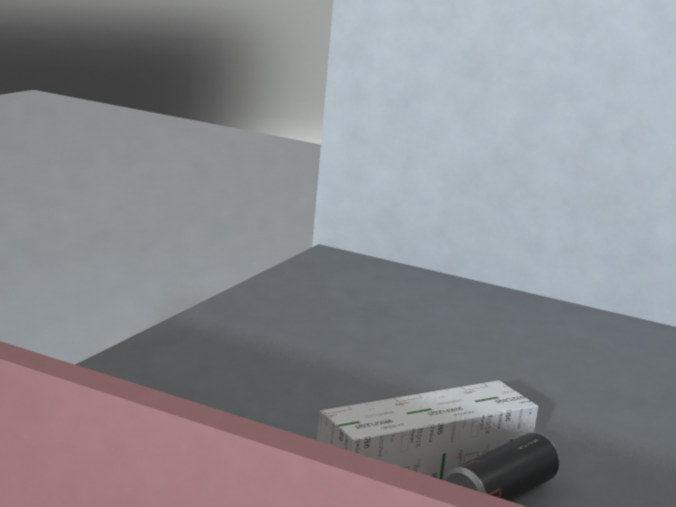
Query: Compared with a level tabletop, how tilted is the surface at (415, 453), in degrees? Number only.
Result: 90
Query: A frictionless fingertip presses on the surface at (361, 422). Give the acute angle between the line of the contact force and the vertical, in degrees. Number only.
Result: 0
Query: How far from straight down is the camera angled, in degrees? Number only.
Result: 73
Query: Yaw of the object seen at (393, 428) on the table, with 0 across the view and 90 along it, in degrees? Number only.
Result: 29
